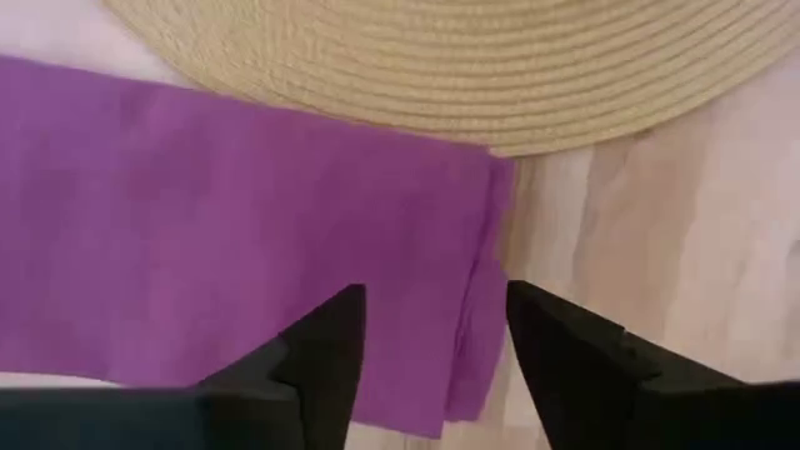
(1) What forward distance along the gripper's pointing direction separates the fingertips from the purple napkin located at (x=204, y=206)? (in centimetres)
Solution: 4.6
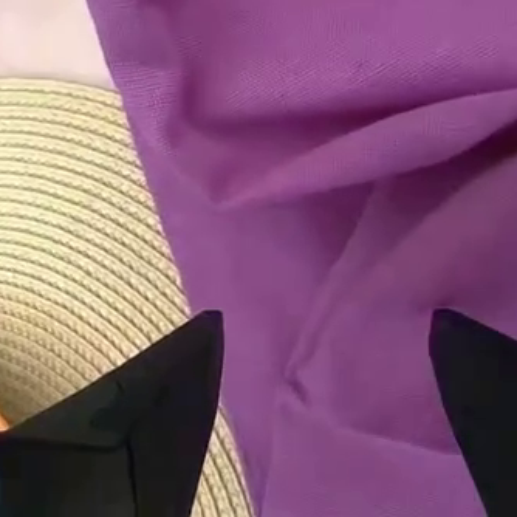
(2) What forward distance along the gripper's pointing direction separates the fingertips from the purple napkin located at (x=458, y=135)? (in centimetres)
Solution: 1.9
